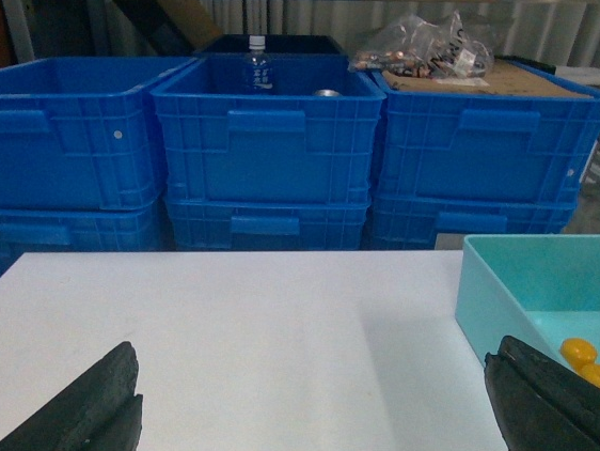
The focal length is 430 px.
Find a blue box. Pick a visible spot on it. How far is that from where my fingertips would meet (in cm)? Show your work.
Where the fingertips would meet: at (317, 347), depth ≈ 10.0 cm
Blue box: at (289, 145), depth ≈ 59.2 cm
Ahead = object depth - fingertip depth = 59.2 - 10.0 = 49.2 cm
Right of the fingertips ≈ 0.4 cm
Down from the fingertips ≈ -16.6 cm
Straight-line distance = sqrt(ahead^2 + right^2 + down^2) = sqrt(49.2^2 + 0.4^2 + (-16.6)^2) = 51.9 cm
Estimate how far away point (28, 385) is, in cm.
40.8
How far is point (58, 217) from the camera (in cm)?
60.0
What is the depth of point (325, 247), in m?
0.673
